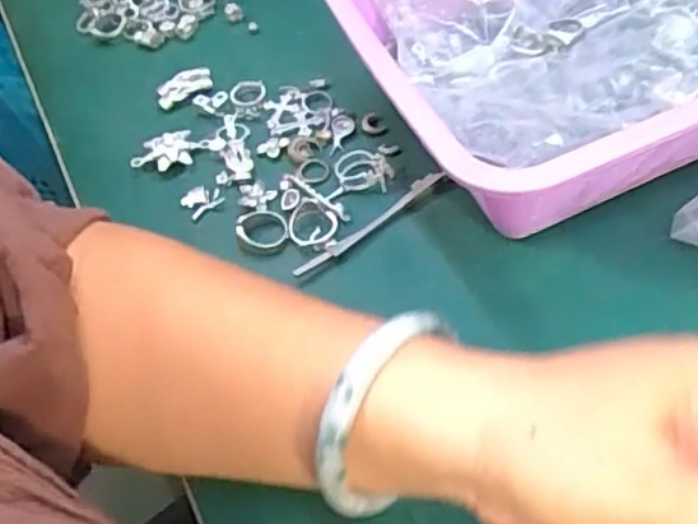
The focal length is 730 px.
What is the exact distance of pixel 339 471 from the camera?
9.31 inches

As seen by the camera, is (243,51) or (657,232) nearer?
(657,232)

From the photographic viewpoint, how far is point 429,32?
0.441 metres

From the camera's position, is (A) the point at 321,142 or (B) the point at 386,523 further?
(A) the point at 321,142

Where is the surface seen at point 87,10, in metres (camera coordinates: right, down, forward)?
(-0.195, -0.190, 0.559)

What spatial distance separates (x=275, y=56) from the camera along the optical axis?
0.503 metres

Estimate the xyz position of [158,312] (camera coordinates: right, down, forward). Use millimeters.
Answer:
(-67, 17, 275)

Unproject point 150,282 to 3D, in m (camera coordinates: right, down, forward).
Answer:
(-0.072, 0.006, 0.286)

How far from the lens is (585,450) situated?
0.631ft

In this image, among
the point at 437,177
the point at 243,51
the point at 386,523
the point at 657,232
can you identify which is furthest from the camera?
the point at 243,51

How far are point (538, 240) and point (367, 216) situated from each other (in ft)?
0.308

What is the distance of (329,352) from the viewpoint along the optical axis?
0.833ft

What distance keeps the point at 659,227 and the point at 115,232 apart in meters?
0.263

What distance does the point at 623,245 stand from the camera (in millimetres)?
370

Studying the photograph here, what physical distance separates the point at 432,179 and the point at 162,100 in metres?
0.194

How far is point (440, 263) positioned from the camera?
38.2 cm

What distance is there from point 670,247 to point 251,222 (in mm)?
225

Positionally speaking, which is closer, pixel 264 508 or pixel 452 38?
pixel 264 508

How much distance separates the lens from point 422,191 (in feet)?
1.327

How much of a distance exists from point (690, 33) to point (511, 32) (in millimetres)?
106

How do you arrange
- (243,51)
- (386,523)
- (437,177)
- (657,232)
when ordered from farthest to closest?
(243,51), (437,177), (657,232), (386,523)

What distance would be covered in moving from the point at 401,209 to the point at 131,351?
175 millimetres

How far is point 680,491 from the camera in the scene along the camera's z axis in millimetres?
185
